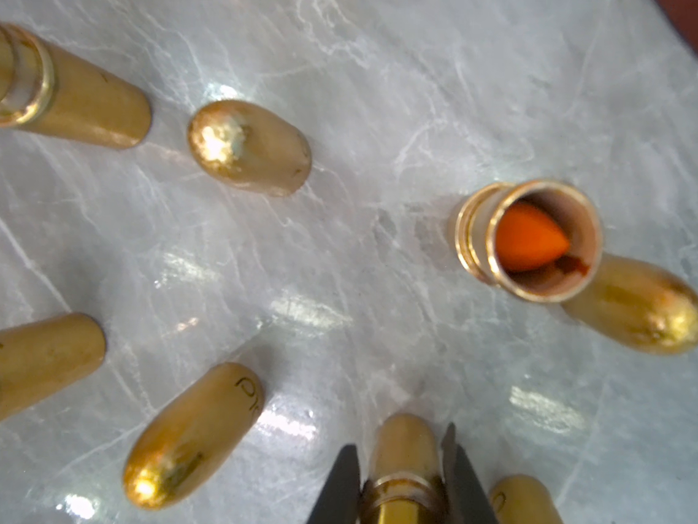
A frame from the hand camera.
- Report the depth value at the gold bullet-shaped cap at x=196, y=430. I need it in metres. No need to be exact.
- About 0.09 metres.
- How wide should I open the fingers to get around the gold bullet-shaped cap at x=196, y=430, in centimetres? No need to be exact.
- Maybe 2 centimetres.
